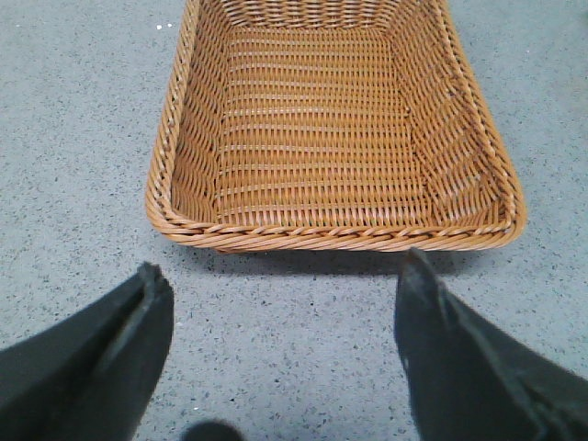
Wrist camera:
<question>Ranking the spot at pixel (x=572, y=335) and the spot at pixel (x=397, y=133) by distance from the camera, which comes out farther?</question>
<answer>the spot at pixel (x=397, y=133)</answer>
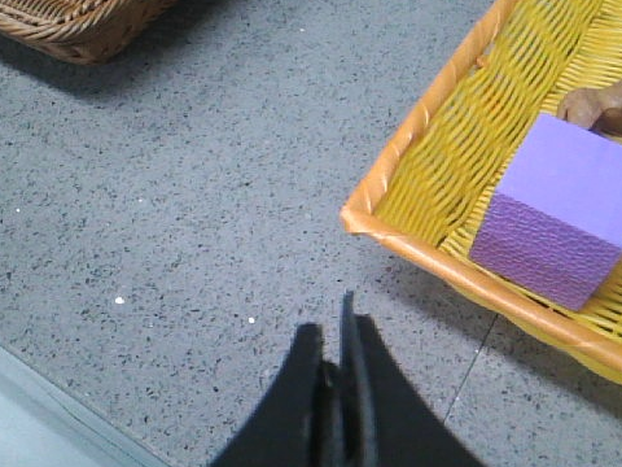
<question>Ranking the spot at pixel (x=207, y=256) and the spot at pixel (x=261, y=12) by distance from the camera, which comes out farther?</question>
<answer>the spot at pixel (x=261, y=12)</answer>
